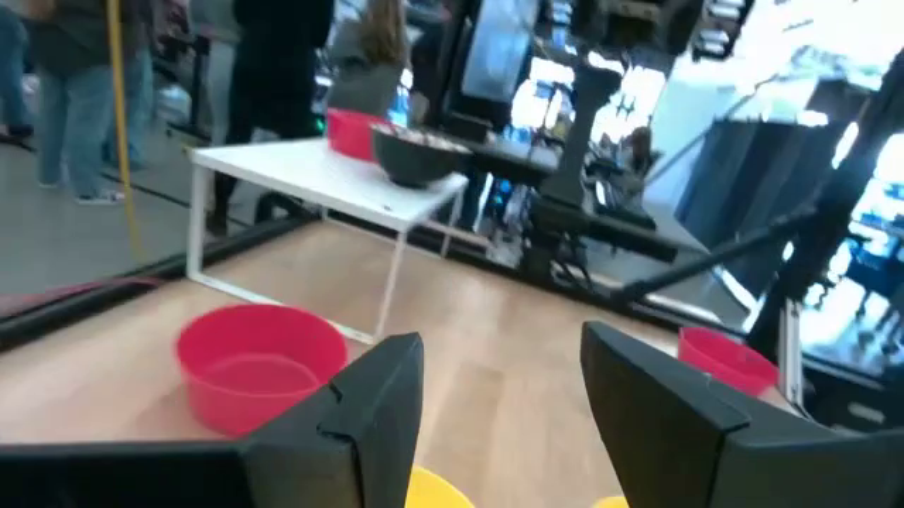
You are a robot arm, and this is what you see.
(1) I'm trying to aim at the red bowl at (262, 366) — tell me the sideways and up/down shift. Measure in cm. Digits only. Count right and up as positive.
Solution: [-17.1, -15.7]
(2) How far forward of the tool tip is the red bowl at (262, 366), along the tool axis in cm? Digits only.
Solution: 22.7
